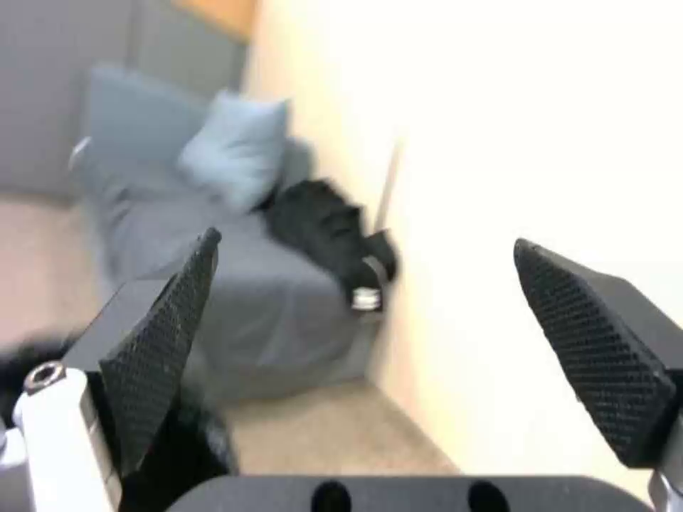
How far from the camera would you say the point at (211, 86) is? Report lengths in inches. 74.4
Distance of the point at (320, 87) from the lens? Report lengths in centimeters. 152.9
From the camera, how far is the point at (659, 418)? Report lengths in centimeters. 7.0
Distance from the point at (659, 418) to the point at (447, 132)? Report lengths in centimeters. 110.0
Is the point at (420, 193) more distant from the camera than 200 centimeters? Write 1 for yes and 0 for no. 0
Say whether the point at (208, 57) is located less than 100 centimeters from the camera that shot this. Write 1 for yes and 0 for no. 0
